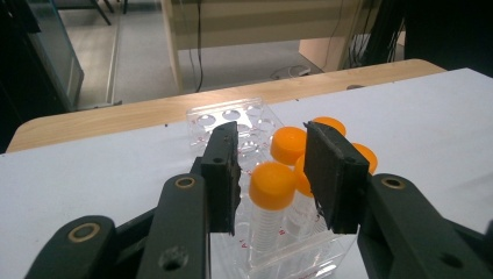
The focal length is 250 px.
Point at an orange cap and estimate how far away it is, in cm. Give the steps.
Location: (272, 179)
Opposite edges: (269, 209), (276, 161)
Apparent span = √((276 − 269)² + (209 − 161)²) = 49 px
Actual span ≈ 2.3 cm
Distance = focal length × actual span / apparent span = 250 × 2.3 / 49 = 11.7 cm
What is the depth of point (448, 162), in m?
0.30
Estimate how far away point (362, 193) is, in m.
0.07
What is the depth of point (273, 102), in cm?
42.3
